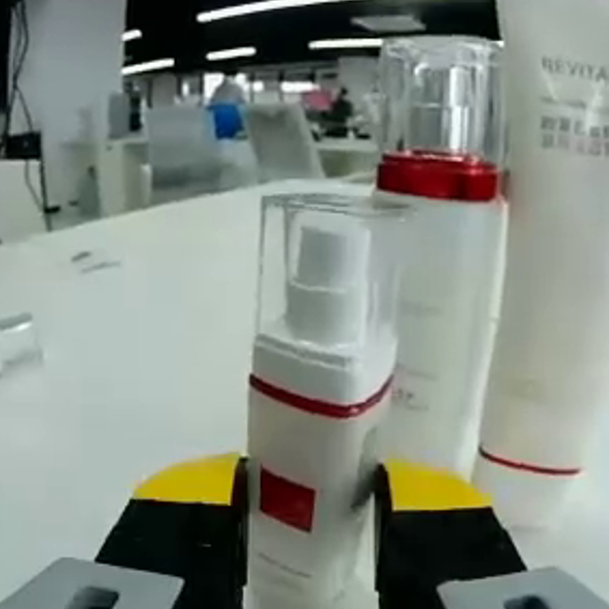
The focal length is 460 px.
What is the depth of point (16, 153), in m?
3.604
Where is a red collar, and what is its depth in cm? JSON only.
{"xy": [440, 177], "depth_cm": 12.4}
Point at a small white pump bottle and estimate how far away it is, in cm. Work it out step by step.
Position in the image: (313, 435)
Opposite edges: (248, 401), (383, 413)
Size in the image = sqrt((383 - 248)^2 + (413 - 401)^2) = 136 px
Actual size: about 2.9 cm
Distance = focal length * actual size / size in the image = 460 * 2.9 / 136 = 9.8 cm
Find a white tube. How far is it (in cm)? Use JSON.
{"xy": [571, 252], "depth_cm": 10.9}
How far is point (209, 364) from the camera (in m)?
0.263
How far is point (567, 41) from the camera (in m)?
0.099
